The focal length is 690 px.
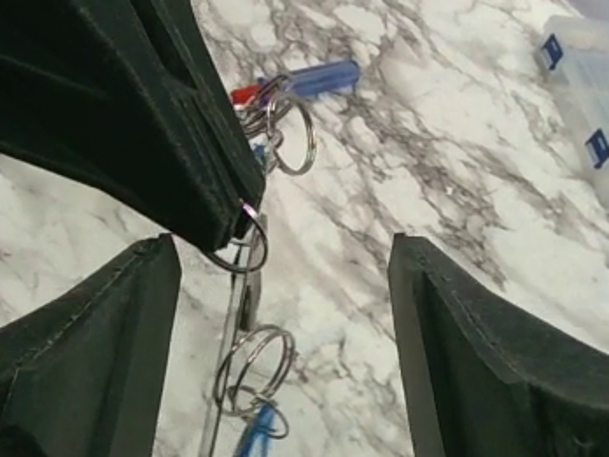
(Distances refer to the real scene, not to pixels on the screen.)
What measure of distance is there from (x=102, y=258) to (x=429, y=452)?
37.8 centimetres

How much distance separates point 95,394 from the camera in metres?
0.097

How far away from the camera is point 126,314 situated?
111mm

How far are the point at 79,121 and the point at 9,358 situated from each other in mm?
69

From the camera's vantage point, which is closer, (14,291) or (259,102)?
(14,291)

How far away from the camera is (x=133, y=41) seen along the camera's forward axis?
0.410ft

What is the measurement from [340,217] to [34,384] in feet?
1.450

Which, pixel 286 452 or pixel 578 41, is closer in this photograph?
pixel 286 452

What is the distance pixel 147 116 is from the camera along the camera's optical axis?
0.425 ft

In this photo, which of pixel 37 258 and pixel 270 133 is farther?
pixel 270 133

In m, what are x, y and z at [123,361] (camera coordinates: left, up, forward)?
(0.028, -0.021, 0.110)

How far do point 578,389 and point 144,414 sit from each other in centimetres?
7.9

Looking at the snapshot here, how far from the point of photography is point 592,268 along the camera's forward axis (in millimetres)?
539

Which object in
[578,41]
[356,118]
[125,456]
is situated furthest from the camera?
[578,41]

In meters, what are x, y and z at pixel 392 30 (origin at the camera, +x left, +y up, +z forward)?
(-0.086, 0.191, 0.650)

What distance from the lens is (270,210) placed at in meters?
0.505

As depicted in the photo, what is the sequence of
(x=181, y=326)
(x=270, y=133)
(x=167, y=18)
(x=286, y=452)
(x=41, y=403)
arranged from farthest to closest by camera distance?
(x=270, y=133), (x=181, y=326), (x=286, y=452), (x=167, y=18), (x=41, y=403)

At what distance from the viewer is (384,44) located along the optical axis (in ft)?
2.086

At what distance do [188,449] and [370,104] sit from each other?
1.054 ft

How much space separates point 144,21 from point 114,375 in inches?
2.64

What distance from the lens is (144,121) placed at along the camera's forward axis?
13.1 cm

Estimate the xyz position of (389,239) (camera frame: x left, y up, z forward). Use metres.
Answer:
(-0.063, -0.007, 0.514)

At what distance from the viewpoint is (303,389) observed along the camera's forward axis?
1.434ft
